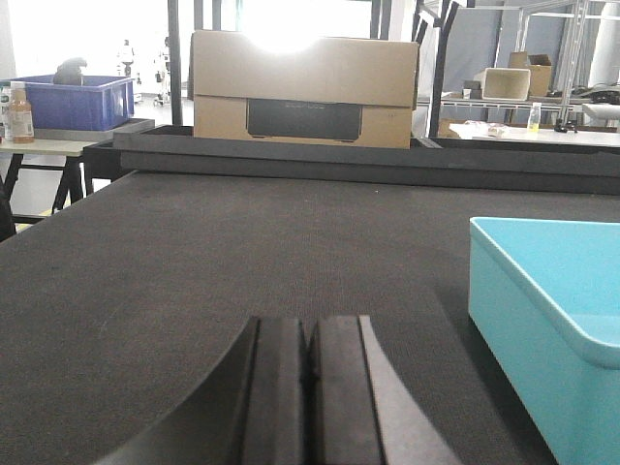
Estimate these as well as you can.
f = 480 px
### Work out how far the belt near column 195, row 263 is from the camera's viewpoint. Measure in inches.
22.5 in

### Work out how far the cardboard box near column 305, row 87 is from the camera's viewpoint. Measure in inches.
38.1 in

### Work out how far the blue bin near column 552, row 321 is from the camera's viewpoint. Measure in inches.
11.8 in

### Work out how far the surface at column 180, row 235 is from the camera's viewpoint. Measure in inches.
25.9 in

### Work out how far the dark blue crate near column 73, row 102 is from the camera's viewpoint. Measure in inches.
54.7 in

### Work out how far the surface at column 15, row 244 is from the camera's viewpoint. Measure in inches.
23.5 in

